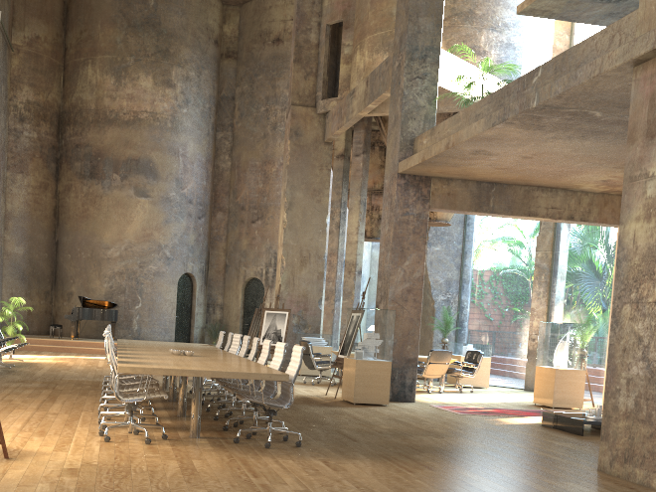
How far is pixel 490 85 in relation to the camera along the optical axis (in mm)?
18137

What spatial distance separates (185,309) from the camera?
2828 centimetres

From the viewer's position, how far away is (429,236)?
72.3 ft

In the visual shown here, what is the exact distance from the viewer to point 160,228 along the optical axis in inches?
1082

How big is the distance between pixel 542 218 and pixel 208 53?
1638 cm

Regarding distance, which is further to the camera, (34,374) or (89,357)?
(89,357)

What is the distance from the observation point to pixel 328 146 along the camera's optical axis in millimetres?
22105

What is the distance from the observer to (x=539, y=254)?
20471 mm

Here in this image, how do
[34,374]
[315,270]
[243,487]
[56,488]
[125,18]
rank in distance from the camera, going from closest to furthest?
[56,488], [243,487], [34,374], [315,270], [125,18]

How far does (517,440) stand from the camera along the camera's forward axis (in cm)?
1043

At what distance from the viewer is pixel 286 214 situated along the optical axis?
21744 mm

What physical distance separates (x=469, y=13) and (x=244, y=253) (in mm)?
12705

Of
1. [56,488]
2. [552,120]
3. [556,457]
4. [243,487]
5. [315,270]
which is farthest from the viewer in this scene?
[315,270]

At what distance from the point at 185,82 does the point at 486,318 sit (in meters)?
16.9

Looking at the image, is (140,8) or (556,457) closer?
(556,457)

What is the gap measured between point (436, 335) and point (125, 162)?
1148cm

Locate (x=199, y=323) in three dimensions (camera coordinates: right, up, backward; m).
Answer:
(-4.25, -2.53, -28.69)

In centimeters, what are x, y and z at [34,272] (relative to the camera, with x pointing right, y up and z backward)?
(-922, -81, -2720)

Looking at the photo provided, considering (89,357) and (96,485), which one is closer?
(96,485)

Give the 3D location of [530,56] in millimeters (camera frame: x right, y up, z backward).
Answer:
(4186, 3876, -19300)

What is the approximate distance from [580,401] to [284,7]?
1795 centimetres

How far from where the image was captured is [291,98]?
22.1m

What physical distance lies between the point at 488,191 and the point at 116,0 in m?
16.6
